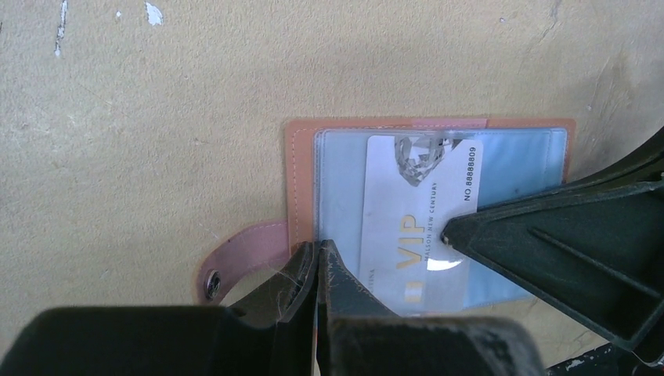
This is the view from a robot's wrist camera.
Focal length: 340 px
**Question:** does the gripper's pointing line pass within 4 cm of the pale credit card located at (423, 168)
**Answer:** nope

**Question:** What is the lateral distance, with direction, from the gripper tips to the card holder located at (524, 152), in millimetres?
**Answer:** It's 107 mm right.

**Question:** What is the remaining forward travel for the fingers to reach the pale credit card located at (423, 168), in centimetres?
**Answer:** 3.1 cm or so.

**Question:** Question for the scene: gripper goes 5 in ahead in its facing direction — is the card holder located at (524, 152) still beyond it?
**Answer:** nope

